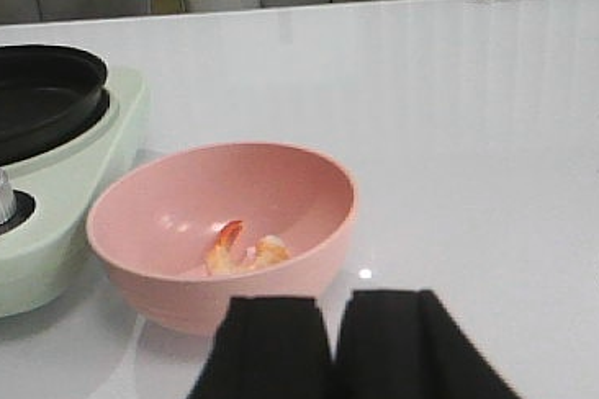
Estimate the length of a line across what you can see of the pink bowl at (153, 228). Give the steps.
Real size ≈ 12.7 cm
Edge pixels: (109, 273), (352, 186)
Size in pixels = √((352 - 109)² + (273 - 186)²) = 258 px
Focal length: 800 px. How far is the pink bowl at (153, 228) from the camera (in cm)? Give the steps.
Depth = focal length × real size / size in pixels = 800 × 12.7 / 258 = 39.4 cm
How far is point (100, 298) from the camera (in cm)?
43.0
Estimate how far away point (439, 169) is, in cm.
53.8
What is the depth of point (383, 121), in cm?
61.0
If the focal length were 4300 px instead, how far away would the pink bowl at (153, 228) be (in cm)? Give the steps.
Depth = focal length × real size / size in pixels = 4300 × 12.7 / 258 = 211.7 cm
